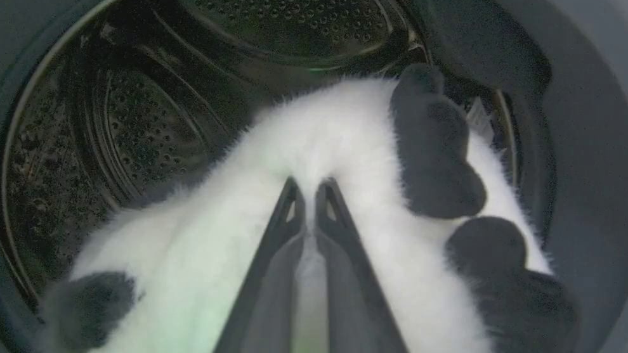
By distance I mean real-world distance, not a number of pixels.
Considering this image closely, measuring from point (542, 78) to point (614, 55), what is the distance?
2.2cm

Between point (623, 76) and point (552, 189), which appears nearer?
point (623, 76)

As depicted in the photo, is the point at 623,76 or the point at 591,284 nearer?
the point at 623,76

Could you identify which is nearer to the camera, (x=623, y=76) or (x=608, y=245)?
(x=623, y=76)

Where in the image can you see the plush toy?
[320,132]

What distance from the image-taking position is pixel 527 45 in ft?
0.332

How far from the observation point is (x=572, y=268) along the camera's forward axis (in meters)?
0.146

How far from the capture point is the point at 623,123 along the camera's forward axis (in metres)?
0.100

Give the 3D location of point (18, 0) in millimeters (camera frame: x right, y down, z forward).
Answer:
(-88, -53, 86)

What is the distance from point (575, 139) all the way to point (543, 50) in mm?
43

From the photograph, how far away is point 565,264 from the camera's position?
0.149 meters

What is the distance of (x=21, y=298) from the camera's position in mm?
180

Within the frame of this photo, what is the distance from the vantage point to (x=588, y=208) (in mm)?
131

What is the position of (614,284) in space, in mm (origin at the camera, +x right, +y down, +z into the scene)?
(131, 48, 131)

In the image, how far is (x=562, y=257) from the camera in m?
0.149

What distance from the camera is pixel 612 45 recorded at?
0.087 metres

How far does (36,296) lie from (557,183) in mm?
297
